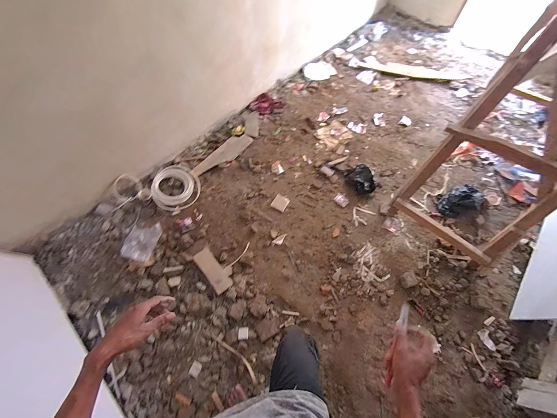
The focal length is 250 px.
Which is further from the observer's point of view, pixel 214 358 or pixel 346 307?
pixel 346 307

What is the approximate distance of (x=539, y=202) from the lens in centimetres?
113.1

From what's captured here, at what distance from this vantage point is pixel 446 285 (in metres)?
1.50

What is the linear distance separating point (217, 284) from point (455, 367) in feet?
4.30

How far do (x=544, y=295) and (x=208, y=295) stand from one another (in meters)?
2.04

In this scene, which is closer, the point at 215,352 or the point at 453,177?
the point at 215,352

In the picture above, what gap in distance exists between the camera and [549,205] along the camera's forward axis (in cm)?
111.0

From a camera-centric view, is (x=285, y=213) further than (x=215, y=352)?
Yes

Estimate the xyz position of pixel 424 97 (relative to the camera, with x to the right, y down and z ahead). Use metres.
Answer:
(1.284, -0.986, 2.225)

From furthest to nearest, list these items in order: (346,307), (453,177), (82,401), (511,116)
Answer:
(511,116) > (453,177) > (346,307) > (82,401)

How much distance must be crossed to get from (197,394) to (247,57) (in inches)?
82.03

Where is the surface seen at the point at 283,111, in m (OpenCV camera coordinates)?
(0.039, -0.816, 2.119)

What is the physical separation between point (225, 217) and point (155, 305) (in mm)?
1185

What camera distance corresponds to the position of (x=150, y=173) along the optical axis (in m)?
1.78

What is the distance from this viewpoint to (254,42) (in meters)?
1.78

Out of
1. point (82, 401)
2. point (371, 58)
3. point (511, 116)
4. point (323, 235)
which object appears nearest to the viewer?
point (82, 401)

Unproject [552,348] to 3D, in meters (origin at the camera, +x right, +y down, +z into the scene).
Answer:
(1.326, 0.676, 1.223)

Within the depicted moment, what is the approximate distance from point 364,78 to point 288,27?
2.785ft

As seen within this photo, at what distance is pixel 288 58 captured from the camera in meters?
2.12

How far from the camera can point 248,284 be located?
150.1 centimetres

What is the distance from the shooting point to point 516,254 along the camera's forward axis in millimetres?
1531

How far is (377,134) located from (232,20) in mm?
1327

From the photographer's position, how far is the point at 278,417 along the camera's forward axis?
21.58 inches
